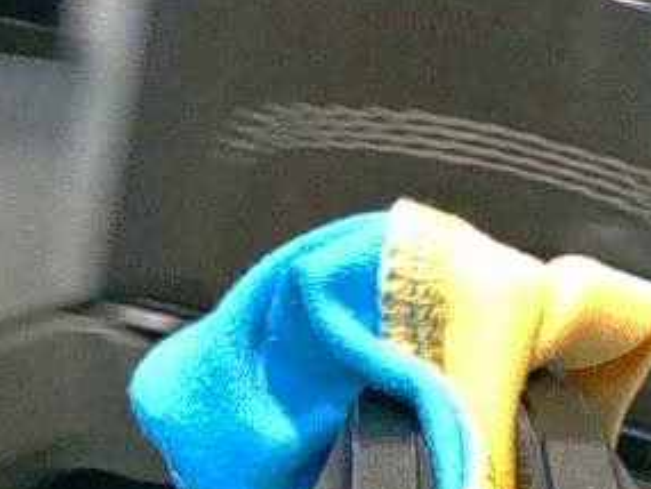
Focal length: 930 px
Question: Let me check the distance from pixel (444, 65) to pixel (327, 341).
A) 42.5 cm
B) 66.5 cm
Answer: A

Question: Along the camera's depth axis, how much farther is pixel (188, 474) than pixel (581, 460)?
A) 9.7 cm
B) 2.7 cm
C) 4.1 cm
D) 6.3 cm
Answer: B

Question: For this image, determine the depth of pixel (441, 451).
A) 4.2 cm
B) 8.2 cm
Answer: B

Question: Estimate the distance between the camera and pixel (327, 341).
A) 9.7 cm
B) 16.2 cm
C) 5.8 cm
Answer: A

Question: I want the one farther from the camera, pixel (444, 65) or pixel (476, 462).
A) pixel (476, 462)
B) pixel (444, 65)
Answer: B

Question: Could you estimate how far pixel (300, 382) is from the camera?
A) 10.2 cm
B) 14.4 cm
Answer: A

Question: Checking: how far is pixel (476, 462) from pixel (188, 474)?
A) 9.1 cm
B) 4.2 cm
C) 2.0 cm
Answer: B

